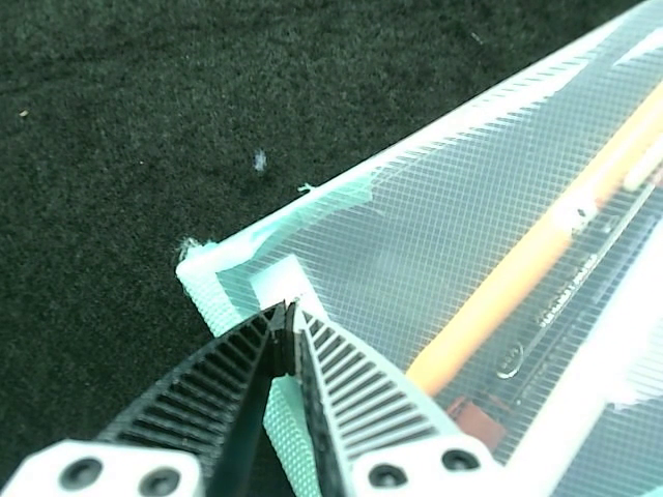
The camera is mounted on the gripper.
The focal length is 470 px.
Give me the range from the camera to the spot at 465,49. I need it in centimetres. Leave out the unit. 23.0
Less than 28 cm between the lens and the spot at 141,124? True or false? True
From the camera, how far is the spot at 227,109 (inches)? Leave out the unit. 8.7
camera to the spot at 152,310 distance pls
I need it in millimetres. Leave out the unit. 211
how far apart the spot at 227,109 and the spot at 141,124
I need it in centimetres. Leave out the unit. 4.0
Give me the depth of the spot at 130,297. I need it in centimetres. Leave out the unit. 21.1
